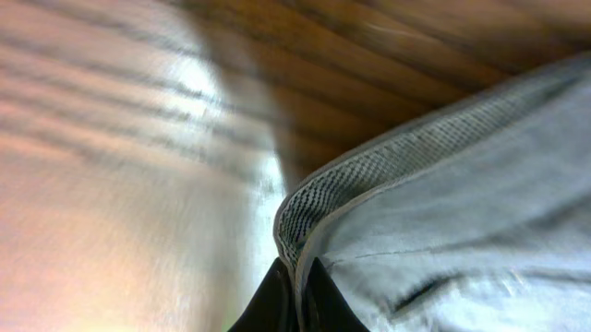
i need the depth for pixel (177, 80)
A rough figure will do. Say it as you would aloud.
eight centimetres
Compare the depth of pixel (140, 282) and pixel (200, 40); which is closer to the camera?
pixel (200, 40)
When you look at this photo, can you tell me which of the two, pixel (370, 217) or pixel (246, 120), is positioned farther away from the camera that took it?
pixel (370, 217)
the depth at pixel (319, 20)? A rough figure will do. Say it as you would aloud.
seven centimetres
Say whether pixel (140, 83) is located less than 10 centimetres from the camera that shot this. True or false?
true
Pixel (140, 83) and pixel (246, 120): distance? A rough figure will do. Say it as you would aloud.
three centimetres
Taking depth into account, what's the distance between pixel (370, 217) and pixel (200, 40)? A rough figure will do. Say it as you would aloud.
nine centimetres
